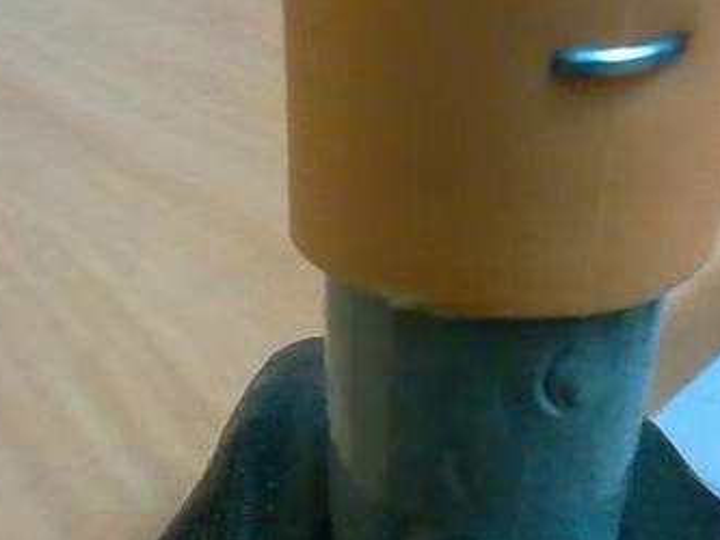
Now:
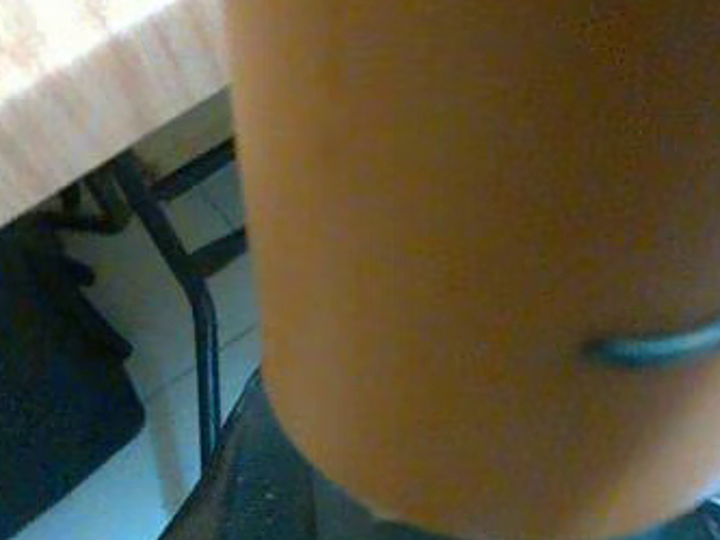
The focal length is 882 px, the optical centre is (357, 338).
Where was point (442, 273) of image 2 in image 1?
moved
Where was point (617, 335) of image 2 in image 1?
moved
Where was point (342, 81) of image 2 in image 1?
moved
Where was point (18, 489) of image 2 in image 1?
out of view
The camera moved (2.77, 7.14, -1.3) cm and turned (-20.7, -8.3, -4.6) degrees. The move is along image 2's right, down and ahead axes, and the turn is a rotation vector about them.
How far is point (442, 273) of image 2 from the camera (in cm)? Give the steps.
Same point in image 1: it moved, so can't triangulate
Depth by eye ~ 4.9 cm
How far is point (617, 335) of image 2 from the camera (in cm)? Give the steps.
Same point in image 1: it moved, so can't triangulate
Depth by eye ~ 5.0 cm
